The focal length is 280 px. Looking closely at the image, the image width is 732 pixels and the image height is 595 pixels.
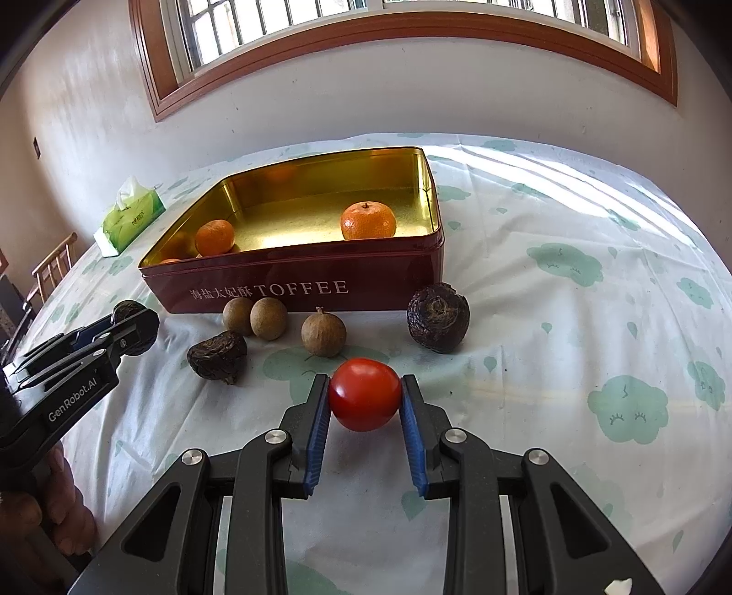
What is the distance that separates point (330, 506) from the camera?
0.10 meters

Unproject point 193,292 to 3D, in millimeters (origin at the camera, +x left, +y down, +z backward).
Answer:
(126, -14, -180)

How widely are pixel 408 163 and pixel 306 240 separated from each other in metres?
0.13

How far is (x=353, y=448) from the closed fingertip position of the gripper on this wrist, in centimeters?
2.9

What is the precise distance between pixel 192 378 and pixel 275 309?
0.246 feet

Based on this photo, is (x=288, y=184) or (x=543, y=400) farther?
(x=288, y=184)

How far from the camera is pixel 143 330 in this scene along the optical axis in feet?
0.47

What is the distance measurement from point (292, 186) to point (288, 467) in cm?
29.9

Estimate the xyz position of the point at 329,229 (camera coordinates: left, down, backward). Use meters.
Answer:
(0.032, -0.075, -0.247)

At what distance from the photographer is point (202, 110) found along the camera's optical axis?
0.58 meters

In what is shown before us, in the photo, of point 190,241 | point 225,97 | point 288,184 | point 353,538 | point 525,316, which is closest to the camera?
point 353,538

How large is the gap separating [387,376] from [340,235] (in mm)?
160

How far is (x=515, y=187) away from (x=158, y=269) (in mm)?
361

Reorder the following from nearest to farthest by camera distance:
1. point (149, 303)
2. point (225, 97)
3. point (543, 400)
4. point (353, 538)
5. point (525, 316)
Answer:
point (353, 538)
point (543, 400)
point (525, 316)
point (149, 303)
point (225, 97)

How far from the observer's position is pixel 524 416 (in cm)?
11.4

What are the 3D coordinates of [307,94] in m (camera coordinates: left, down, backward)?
(0.139, -0.524, -0.522)

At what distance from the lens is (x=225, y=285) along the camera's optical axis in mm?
171

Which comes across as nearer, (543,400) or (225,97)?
(543,400)

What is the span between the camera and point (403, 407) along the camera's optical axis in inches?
4.01

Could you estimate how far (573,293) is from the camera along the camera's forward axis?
6.21 inches

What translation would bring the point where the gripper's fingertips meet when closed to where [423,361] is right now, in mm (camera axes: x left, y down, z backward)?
(-30, -10, -15)

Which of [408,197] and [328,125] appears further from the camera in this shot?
[328,125]

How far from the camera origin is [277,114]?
572mm

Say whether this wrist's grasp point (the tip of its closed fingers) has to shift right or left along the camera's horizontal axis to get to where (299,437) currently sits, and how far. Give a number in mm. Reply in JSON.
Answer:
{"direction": "left", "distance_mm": 21}

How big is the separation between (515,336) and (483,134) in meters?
0.57

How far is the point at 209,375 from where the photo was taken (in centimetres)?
13.5

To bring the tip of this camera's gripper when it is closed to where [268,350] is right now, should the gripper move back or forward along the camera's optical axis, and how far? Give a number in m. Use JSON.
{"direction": "forward", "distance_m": 0.035}
